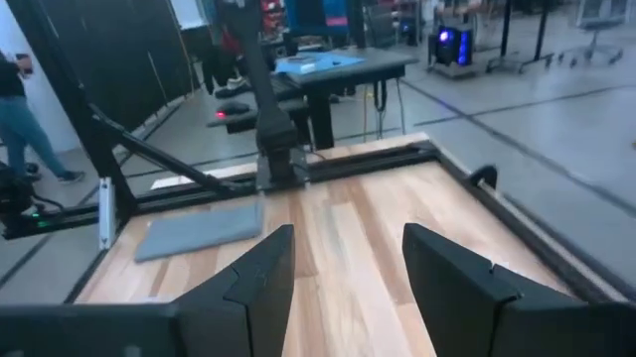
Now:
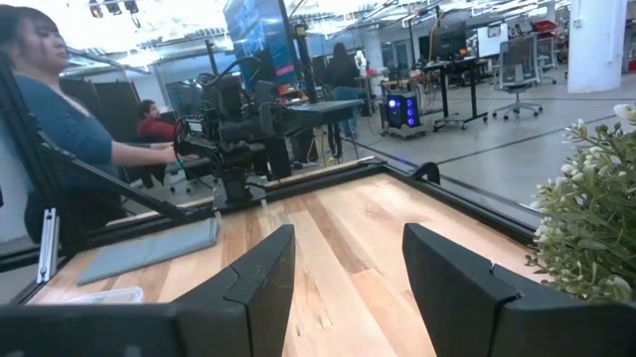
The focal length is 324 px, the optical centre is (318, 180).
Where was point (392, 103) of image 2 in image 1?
[443, 36]
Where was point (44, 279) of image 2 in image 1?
[105, 246]
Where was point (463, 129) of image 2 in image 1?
[520, 73]
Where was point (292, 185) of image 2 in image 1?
[337, 166]
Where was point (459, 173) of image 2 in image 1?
[507, 126]
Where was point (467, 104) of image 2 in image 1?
[531, 40]
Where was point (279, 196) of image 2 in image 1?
[324, 179]
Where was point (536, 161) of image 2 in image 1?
[598, 120]
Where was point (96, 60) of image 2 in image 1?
out of view
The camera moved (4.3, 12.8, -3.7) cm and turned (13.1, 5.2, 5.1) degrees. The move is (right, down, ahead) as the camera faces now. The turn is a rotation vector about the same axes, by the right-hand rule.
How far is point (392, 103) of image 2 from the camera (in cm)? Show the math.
Match in image 1: (443, 36)
Lens distortion: small
Without the rotation = (443, 36) rotated by (-13.1, -5.2, -5.1) degrees = (394, 112)
Parallax in y = 112 - 103 = 9 px, too small to triangulate
Depth: about 492.4 cm
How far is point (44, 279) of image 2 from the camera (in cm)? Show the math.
Match in image 1: (105, 246)
Lens distortion: small
Without the rotation = (105, 246) rotated by (-13.1, -5.2, -5.1) degrees = (50, 361)
Parallax in y = 361 - 279 = 82 px
Pixels from centre = 361 - 180 = 181 px
Depth = (focal length * move down - pixels from centre * move ahead) / parallax = (324 * 12.8 - 181 * (-3.7)) / 82 = (4147.2 - (-669.7)) / 82 = 4816.9 / 82 = 58.7 cm
